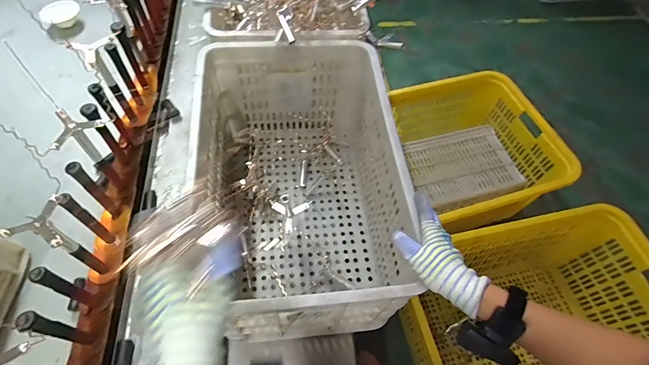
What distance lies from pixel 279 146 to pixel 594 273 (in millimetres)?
1155

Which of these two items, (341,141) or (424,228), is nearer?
(424,228)

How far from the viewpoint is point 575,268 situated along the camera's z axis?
128.1cm

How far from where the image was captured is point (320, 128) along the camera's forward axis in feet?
3.099

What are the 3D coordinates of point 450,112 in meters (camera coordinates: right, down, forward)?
(0.554, -0.307, 1.575)

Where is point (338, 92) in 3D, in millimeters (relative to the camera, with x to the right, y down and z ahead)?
(34, -216, 858)

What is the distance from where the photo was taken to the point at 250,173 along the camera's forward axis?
822mm

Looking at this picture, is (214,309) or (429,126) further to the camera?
(429,126)

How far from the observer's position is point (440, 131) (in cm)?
165.8

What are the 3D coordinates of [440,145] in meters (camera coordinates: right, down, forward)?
(0.427, -0.135, 1.323)

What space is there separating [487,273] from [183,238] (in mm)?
1389

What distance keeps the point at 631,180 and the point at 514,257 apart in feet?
1.997

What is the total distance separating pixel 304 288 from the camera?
74.8 cm

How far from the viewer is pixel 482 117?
1517mm

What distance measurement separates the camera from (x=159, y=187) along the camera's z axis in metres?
0.680

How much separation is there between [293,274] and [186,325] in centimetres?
49.8

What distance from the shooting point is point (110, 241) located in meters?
0.591

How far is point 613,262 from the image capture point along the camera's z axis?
3.757 feet

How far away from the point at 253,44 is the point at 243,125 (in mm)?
237

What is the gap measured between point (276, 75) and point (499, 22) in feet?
5.340

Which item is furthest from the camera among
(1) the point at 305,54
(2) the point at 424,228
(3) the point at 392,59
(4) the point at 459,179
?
(3) the point at 392,59

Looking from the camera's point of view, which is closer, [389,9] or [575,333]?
[575,333]

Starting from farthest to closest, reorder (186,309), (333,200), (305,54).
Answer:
1. (333,200)
2. (305,54)
3. (186,309)
